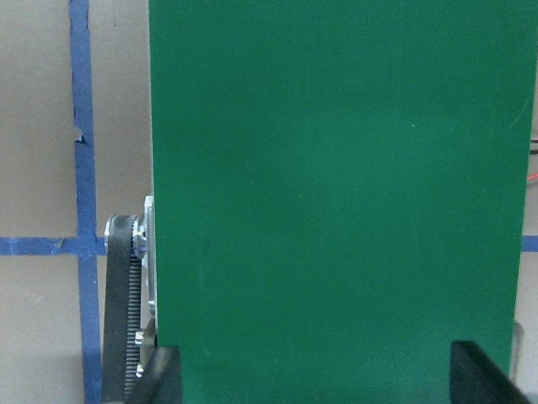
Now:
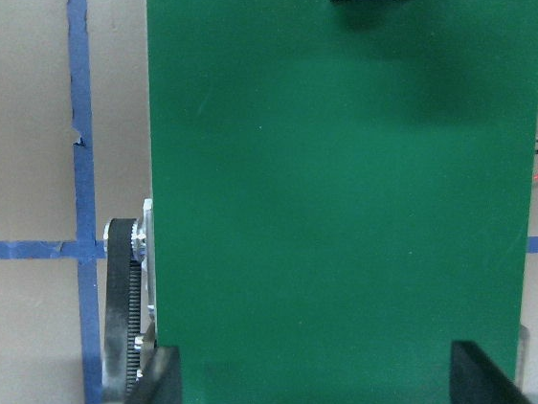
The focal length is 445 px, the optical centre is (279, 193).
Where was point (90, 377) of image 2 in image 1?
[90, 373]
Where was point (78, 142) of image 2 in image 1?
[79, 139]
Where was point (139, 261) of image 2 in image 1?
[139, 258]
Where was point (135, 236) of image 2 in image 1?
[136, 233]
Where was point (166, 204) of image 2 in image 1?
[167, 201]
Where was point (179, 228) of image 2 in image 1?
[179, 225]
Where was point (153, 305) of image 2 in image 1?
[154, 301]
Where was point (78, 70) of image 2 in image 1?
[80, 68]
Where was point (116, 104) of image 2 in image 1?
[117, 103]
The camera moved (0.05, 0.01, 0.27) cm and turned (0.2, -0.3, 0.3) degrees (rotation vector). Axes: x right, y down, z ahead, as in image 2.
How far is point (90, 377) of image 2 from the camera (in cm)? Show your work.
Match in image 1: (90, 373)
Lens distortion: small
Corrected for the turn = (90, 373) rotated by (-0.2, 0.3, -0.3) degrees = (93, 375)
Disparity in x = 93 − 90 = 3 px, too small to triangulate
Estimated depth ≈ 25.1 cm
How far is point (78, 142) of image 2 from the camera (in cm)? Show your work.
Match in image 1: (79, 139)
Lens distortion: small
Corrected for the turn = (79, 139) rotated by (-0.2, 0.3, -0.3) degrees = (82, 142)
Disparity in x = 82 − 78 = 4 px, too small to triangulate
Estimated depth ≈ 23.2 cm
